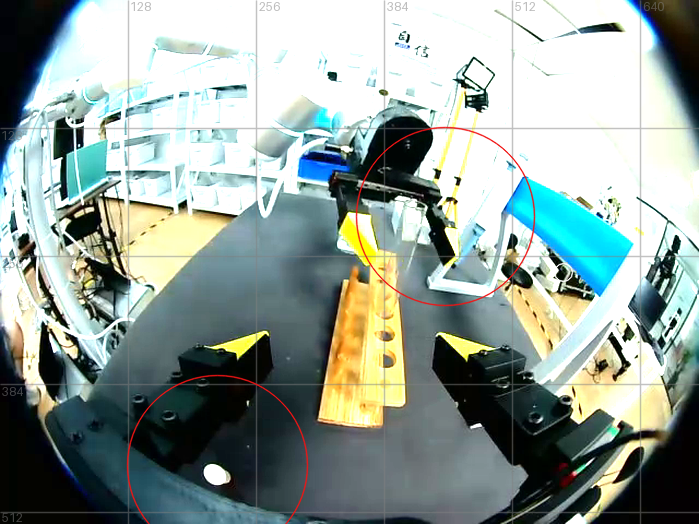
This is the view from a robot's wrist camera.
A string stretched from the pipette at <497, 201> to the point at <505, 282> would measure 2.28 metres.
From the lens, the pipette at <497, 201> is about 0.30 metres away.
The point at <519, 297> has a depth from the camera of 1.89 metres.
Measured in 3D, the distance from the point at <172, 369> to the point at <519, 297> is 2.58 metres.
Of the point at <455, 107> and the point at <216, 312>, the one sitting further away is the point at <455, 107>.
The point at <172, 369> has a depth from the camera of 0.19 metres.
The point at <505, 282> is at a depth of 2.07 metres.
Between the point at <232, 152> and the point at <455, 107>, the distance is 1.95 metres.
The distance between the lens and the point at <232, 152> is 1.75 metres.
